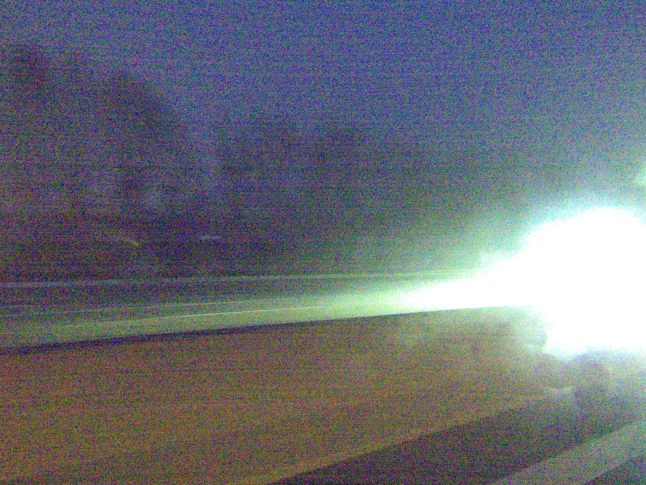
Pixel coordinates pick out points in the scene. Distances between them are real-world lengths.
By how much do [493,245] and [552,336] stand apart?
52948 millimetres

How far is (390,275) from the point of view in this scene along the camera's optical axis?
37120 millimetres

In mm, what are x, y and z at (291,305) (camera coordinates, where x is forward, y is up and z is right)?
(14849, -2251, -1154)

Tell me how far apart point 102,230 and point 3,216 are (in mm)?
6382

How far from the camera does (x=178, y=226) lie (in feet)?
116

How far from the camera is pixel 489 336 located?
3893 mm

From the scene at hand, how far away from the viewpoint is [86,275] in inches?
993

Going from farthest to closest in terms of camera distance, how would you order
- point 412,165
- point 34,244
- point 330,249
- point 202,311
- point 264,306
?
point 412,165 > point 330,249 > point 34,244 > point 264,306 > point 202,311

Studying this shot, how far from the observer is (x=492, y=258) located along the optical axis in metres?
47.5

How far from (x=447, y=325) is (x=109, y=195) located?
123ft

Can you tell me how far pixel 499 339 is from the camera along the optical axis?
13.0 ft

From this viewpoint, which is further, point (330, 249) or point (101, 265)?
point (330, 249)

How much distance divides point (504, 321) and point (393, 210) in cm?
4788

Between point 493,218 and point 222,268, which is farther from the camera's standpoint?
point 493,218

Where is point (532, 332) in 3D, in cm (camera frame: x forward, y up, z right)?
(419, -93, 226)

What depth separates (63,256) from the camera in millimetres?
27974

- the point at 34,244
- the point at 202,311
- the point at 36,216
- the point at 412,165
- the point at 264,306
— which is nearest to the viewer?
the point at 202,311

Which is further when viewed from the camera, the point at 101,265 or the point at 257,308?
the point at 101,265

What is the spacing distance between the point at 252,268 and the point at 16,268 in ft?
50.8

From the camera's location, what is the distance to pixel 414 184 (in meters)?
47.5

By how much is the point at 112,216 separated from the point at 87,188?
2924mm

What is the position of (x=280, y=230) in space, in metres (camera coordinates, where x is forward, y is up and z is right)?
(39.97, 1.12, -4.22)

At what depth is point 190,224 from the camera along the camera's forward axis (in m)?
36.4
